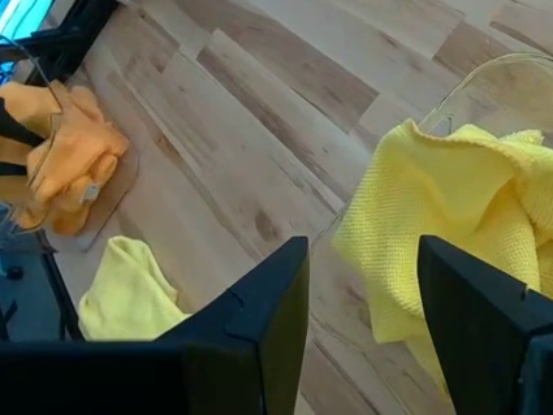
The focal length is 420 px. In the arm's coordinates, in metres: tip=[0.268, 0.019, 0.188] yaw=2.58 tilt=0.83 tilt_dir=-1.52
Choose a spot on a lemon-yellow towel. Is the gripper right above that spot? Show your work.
Lemon-yellow towel: at (517, 228)
Going straight down, the gripper lands at: (509, 284)
Offset right in the picture ~ 0.022 m
Offset up in the picture ~ 0.020 m
Picture right, in the arm's axes = (cos(yaw), sin(yaw)) = (cos(2.58), sin(2.58)) = (-0.846, 0.533)
Picture up, in the arm's axes = (-sin(yaw), cos(yaw)) = (-0.533, -0.846)
Move = offset right * picture right + offset up * picture up = 0.022 * (-0.846, 0.533) + 0.020 * (-0.533, -0.846) = (-0.029, -0.005) m
New position = tip + move = (0.268, 0.019) + (-0.029, -0.005) = (0.239, 0.014) m
Length of the move = sqrt((-0.029)**2 + (-0.005)**2) = 0.029 m
Lined up (within 0.02 m)? 0.029 >= 0.02, so no
